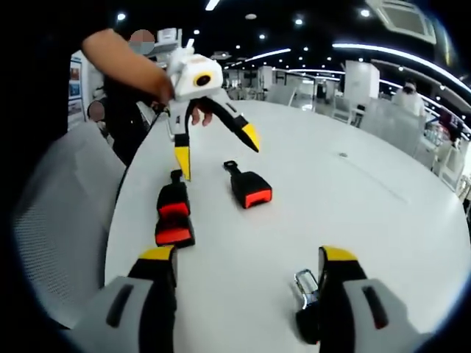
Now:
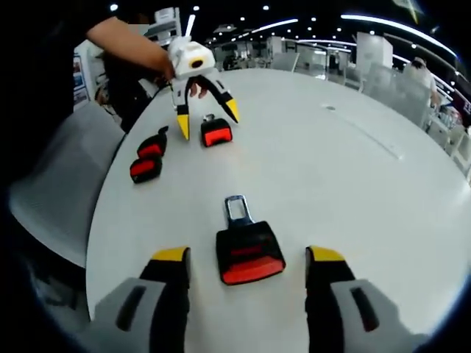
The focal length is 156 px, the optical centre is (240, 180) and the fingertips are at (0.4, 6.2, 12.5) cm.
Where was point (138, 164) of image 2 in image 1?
[166, 230]
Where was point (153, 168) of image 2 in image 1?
[186, 238]
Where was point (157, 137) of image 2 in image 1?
[177, 189]
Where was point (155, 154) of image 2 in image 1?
[183, 215]
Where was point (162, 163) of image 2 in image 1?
[192, 226]
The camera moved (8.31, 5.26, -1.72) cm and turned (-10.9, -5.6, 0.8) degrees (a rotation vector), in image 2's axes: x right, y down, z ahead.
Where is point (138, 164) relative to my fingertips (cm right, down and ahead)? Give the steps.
Match in image 1: (166, 230)
Lens distortion: too large to triangulate
Depth by eye ≈ 20.0 cm
Right of the camera ≈ -15.5 cm
Down from the camera ≈ -2.5 cm
Offset = (right, down, depth) − fingertips = (-15.5, -2.5, 20.0) − (0.4, 6.2, 12.5) = (-15.9, -8.7, 7.5) cm
Is that point where the fingertips would close? no
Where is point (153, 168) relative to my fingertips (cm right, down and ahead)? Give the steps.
Match in image 1: (186, 238)
Lens distortion: too large to triangulate
Depth by eye ≈ 20.5 cm
Right of the camera ≈ -12.9 cm
Down from the camera ≈ -1.8 cm
Offset = (right, down, depth) − fingertips = (-12.9, -1.8, 20.5) − (0.4, 6.2, 12.5) = (-13.3, -8.0, 8.0) cm
Is that point where the fingertips would close? no
